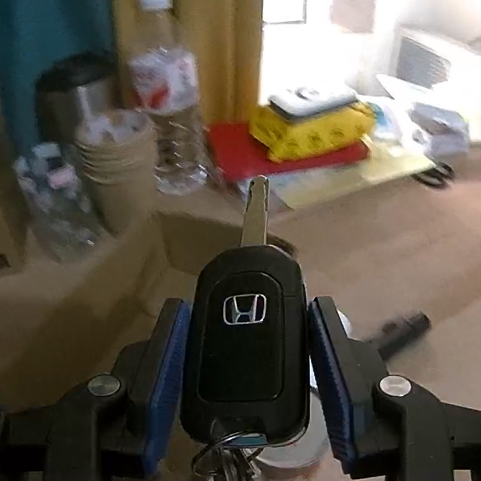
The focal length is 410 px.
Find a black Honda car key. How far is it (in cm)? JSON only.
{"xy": [247, 358], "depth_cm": 10.4}
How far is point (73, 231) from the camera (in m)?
0.360
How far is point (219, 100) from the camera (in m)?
0.507
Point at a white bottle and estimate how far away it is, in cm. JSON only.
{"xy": [162, 68], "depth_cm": 38.6}
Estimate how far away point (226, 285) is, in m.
0.121
